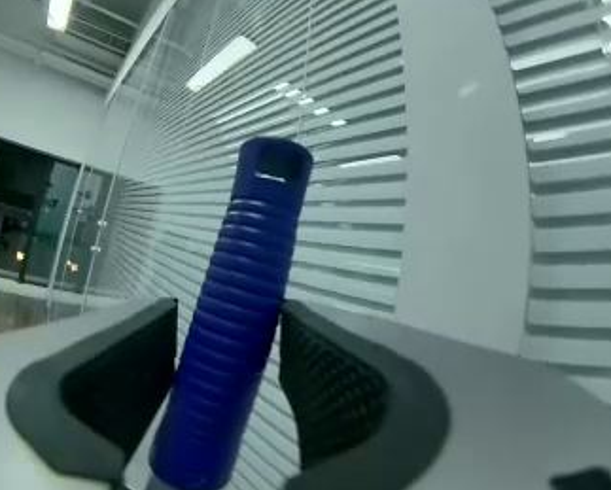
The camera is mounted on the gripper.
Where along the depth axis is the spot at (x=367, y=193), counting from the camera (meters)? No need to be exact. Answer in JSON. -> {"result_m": 0.28}
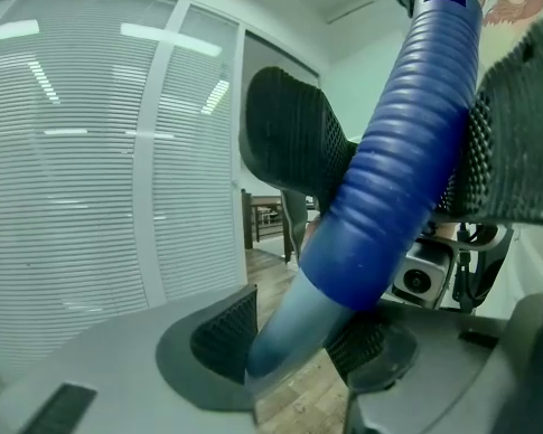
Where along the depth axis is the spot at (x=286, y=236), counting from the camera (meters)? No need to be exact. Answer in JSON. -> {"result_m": 2.91}
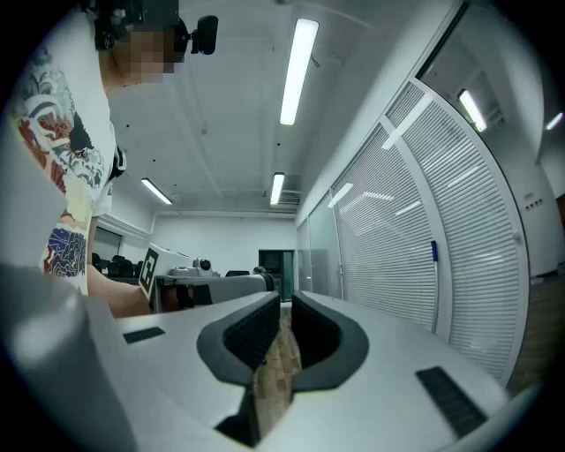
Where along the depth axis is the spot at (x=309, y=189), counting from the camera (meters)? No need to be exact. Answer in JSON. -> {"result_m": 3.38}
